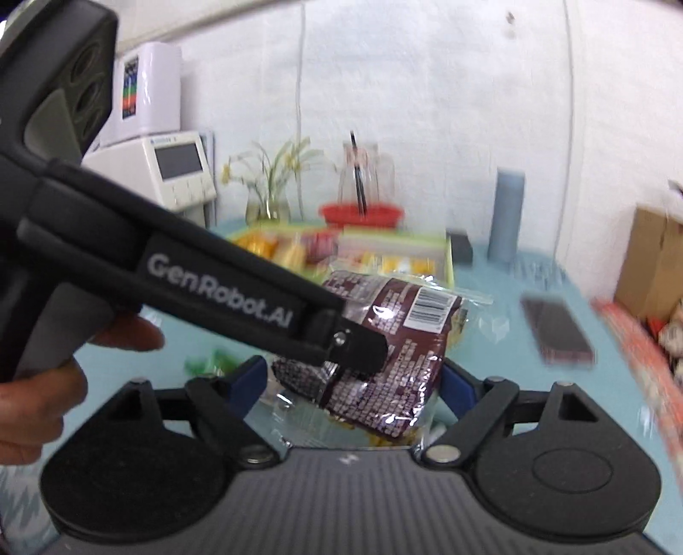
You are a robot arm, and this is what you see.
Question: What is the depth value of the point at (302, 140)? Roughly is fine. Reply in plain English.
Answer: The camera sees the point at (302, 140) at a depth of 0.77 m.

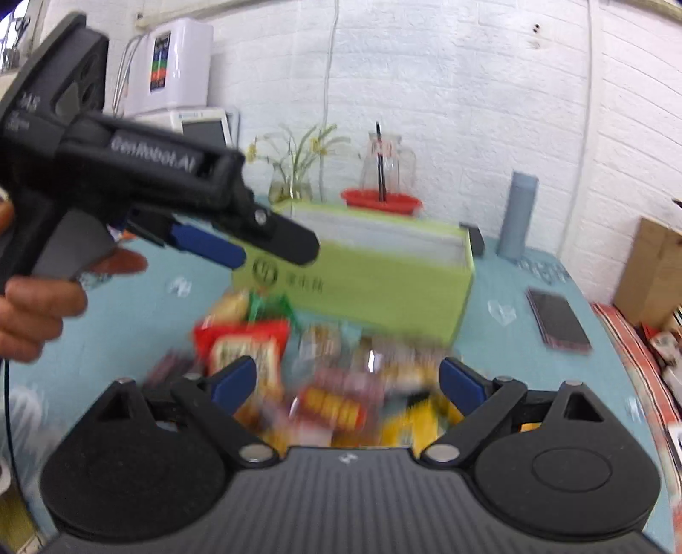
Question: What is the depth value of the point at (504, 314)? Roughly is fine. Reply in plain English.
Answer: The camera sees the point at (504, 314) at a depth of 0.42 m.

